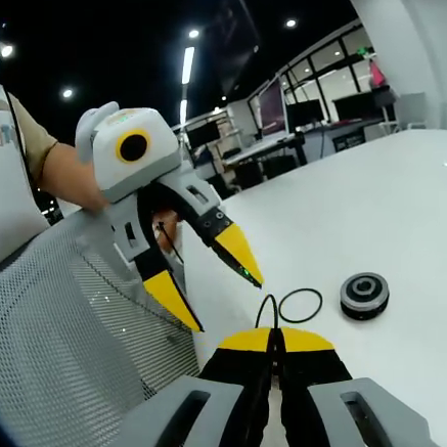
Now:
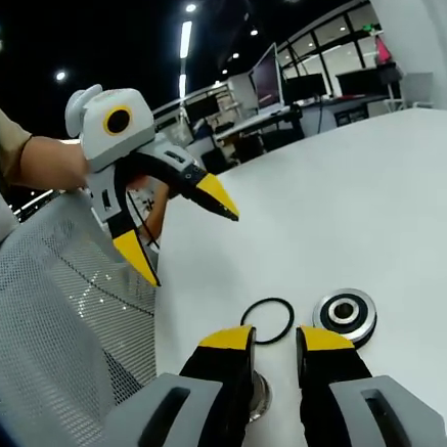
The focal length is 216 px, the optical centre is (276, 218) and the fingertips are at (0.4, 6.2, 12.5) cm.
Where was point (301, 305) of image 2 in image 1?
[327, 291]
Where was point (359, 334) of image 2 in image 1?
[375, 304]
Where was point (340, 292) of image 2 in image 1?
[359, 275]
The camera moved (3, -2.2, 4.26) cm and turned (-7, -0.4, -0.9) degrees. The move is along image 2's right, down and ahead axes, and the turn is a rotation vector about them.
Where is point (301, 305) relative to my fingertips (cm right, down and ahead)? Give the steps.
Match in image 1: (327, 291)
Lens distortion: small
Without the rotation = (327, 291) rotated by (7, 0.4, 0.9) degrees = (326, 263)
Shift in y = 263 - 305 = -42 px
Pixels from centre = 263 - 218 = 45 px
Depth = (focal length * move down - pixels from centre * move ahead) / shift = (216 * (-2.2) - 45 * 4.26) / (-42) = (-475.2 - 191.7) / (-42) = -666.9 / (-42) = 15.9 cm
Right of the camera ~ 2.0 cm
Down from the camera ~ 6.8 cm
Offset = (right, down, depth) - fingertips = (2.0, 6.8, 15.9) - (0.4, 6.2, 12.5) = (1.6, 0.6, 3.4) cm
Between the fingers? no
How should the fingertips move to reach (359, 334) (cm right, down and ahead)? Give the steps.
Match in image 1: (375, 304)
Lens distortion: too large to triangulate
Depth by eye ~ 10.9 cm
Right of the camera ~ 5.0 cm
Down from the camera ~ 6.9 cm
Offset = (right, down, depth) - fingertips = (5.0, 6.9, 10.9) - (0.4, 6.2, 12.5) = (4.6, 0.7, -1.6) cm
Between the fingers? maybe
